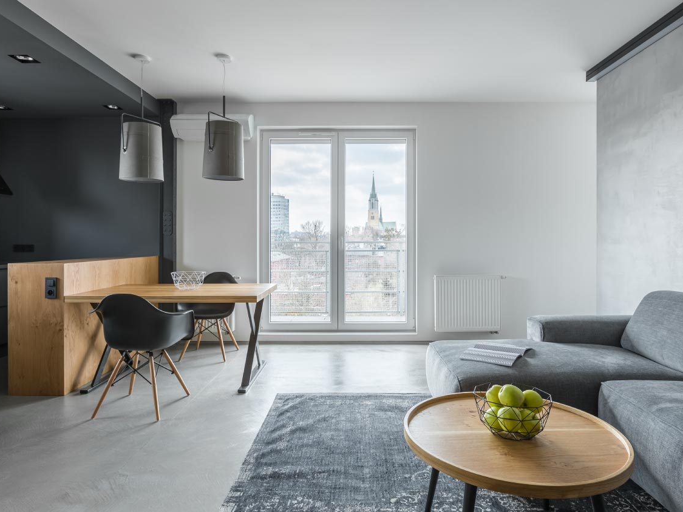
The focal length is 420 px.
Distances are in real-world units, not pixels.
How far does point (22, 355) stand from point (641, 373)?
401 centimetres

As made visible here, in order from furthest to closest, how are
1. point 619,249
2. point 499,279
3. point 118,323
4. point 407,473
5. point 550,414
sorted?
point 499,279
point 619,249
point 118,323
point 407,473
point 550,414

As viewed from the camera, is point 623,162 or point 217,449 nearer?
point 217,449

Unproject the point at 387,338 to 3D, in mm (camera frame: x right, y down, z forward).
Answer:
(521, 931, 4745)

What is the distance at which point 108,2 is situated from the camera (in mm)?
2851

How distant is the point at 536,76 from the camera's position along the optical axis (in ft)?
12.9

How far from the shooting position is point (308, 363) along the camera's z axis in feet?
12.9

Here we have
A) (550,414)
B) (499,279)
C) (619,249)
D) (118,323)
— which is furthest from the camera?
(499,279)

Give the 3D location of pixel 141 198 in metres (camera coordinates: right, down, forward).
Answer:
(-2.19, -0.64, 4.83)

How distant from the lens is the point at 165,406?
2.97m

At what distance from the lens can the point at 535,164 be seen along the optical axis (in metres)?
4.62

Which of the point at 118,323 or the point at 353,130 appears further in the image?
the point at 353,130

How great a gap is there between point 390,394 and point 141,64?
349cm

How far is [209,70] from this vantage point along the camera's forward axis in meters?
3.94

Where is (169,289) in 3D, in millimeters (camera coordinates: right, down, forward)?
(-1392, 270, 3569)

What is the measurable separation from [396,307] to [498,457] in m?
3.59

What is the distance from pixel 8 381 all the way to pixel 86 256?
74.4 inches

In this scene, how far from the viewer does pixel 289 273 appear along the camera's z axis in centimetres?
492

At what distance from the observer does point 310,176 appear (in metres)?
4.91

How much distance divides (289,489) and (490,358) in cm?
121

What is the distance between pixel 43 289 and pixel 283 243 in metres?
2.30

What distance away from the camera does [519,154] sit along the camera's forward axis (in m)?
4.63

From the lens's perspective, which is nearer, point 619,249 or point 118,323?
point 118,323
